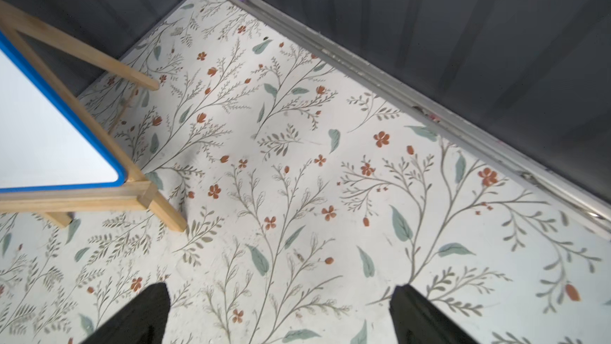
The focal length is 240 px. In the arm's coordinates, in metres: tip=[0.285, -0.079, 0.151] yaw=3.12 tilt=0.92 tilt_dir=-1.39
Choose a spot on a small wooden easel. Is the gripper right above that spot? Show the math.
Small wooden easel: at (136, 196)
Spot straight below the gripper: (322, 286)
Error right in the picture ~ -0.140 m
Error up in the picture ~ 0.064 m
Picture right, in the arm's axes = (cos(yaw), sin(yaw)) = (cos(3.12), sin(3.12)) = (-1.000, 0.022)
Picture up, in the arm's axes = (-sin(yaw), cos(yaw)) = (-0.022, -1.000)
Move = error right * picture right + error up * picture up = -0.140 * (-1.000, 0.022) + 0.064 * (-0.022, -1.000) = (0.139, -0.067) m
Target = tip + move = (0.285, -0.079) + (0.139, -0.067) = (0.424, -0.146) m
Length of the move = sqrt(0.139**2 + (-0.067)**2) = 0.154 m
Lined up (within 0.02 m)? 0.154 >= 0.02, so no
